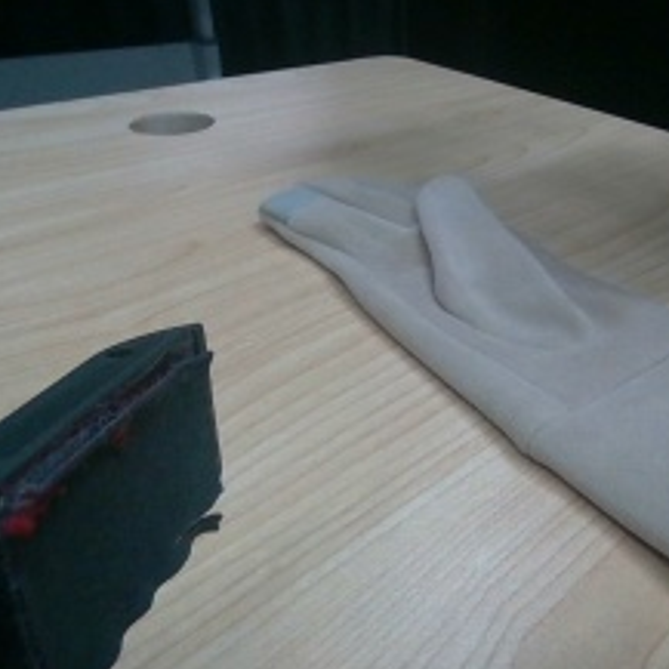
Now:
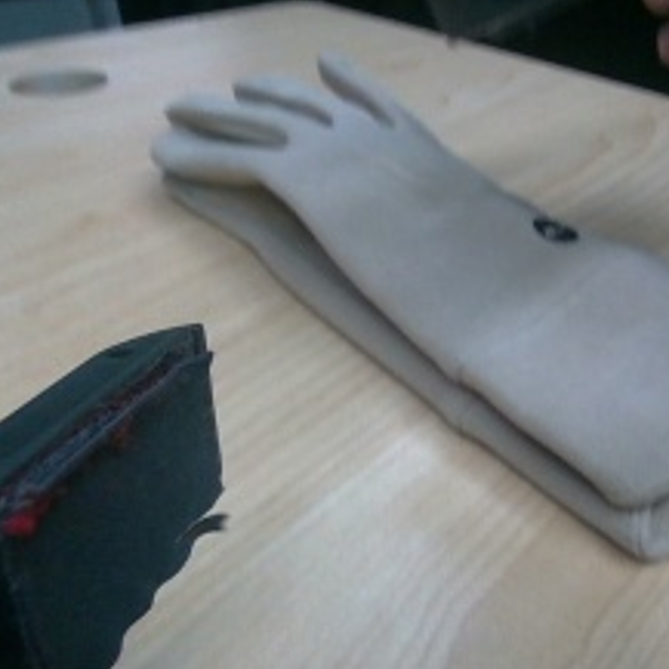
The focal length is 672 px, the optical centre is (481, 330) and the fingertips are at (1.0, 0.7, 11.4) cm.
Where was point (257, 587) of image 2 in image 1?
[333, 586]
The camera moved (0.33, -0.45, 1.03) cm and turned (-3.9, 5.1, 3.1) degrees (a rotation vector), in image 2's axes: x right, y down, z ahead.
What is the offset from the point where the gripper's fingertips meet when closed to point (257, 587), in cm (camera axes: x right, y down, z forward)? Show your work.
Match in image 1: (333, 586)
Lens distortion: small
Without the rotation = (333, 586) rotated by (3.9, -5.1, -3.1) degrees = (286, 549)
Parallax in y = 549 - 587 = -38 px
Pixels from centre = 549 - 330 = 219 px
Depth = (focal length · move down - pixels from centre · move ahead) / parallax = (672 · (-0.45) - 219 · 1.03) / (-38) = (-302.4 - 225.57) / (-38) = -527.97 / (-38) = 13.9 cm
Right of the camera = (x - centre x) · depth / focal length = (257 - 481) · 13.9 / 672 = -4.6 cm
Down from the camera = (y - centre y) · depth / focal length = (587 - 330) · 13.9 / 672 = 5.3 cm
From the fingertips = (right, down, depth) - fingertips = (-4.6, 5.3, 13.9) - (1.0, 0.7, 11.4) = (-5.6, 4.6, 2.5) cm
Would closing now pinch that exact spot? no
